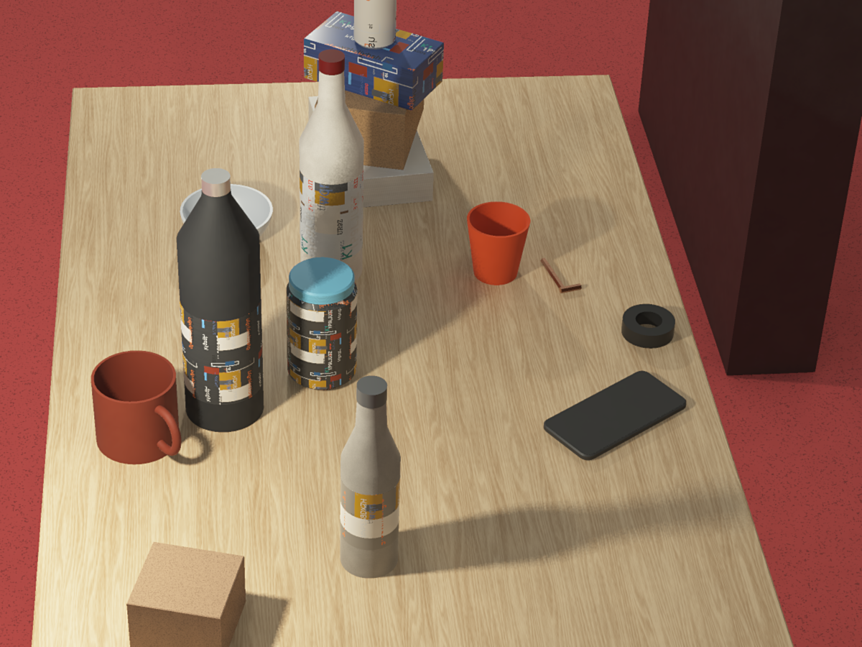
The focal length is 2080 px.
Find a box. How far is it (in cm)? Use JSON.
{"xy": [380, 68], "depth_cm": 260.1}
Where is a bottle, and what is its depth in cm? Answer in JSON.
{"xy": [370, 487], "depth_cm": 205.5}
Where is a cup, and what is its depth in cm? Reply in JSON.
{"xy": [497, 241], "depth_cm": 248.7}
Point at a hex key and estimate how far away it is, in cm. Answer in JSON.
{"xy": [558, 281], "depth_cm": 253.9}
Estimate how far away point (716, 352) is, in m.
3.697
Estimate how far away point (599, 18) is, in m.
4.650
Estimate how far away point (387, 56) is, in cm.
260.4
